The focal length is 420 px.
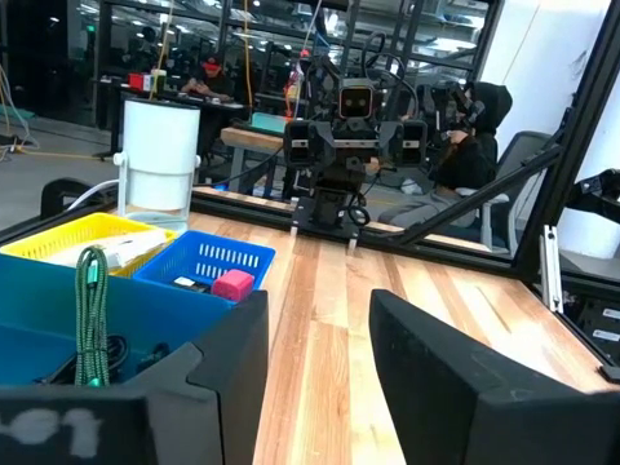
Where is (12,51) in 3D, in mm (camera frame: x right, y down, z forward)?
(-3178, -1940, 4262)

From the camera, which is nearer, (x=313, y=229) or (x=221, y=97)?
(x=313, y=229)

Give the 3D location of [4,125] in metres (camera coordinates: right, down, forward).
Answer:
(-3.461, -1.209, 4.514)

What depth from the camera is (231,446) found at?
63mm

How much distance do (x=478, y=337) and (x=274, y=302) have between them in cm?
25.7

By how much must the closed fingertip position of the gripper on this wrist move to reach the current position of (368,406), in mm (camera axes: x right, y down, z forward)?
(47, 131, 255)

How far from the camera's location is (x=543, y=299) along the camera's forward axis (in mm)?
700

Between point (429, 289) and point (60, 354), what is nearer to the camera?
point (60, 354)

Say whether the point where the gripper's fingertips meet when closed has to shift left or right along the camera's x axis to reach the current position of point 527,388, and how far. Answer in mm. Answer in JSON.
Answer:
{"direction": "right", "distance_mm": 27}

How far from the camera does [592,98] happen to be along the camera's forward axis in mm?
665

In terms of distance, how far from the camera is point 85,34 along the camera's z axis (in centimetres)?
432.2

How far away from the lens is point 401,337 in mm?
86

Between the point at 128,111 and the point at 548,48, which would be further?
the point at 548,48

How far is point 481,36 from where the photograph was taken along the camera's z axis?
4.127 meters

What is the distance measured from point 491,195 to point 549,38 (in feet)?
13.173

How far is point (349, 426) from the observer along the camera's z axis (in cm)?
33.6

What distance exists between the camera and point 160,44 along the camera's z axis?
4.267m

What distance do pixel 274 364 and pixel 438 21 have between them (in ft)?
15.009

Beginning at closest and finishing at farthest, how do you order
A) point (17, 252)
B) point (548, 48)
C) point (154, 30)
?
point (17, 252)
point (548, 48)
point (154, 30)

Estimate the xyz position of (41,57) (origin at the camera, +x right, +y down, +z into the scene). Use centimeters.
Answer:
(-294.3, -192.3, 440.6)

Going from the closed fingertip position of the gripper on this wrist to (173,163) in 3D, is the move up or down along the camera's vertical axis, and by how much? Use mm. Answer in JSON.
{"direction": "up", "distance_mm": 117}

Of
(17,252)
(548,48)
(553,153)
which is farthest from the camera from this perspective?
(548,48)

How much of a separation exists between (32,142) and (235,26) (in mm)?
2488

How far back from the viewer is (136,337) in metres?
0.361

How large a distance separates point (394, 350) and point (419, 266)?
2.183 ft

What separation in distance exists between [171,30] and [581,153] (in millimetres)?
4439

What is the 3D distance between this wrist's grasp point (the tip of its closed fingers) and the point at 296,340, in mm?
343
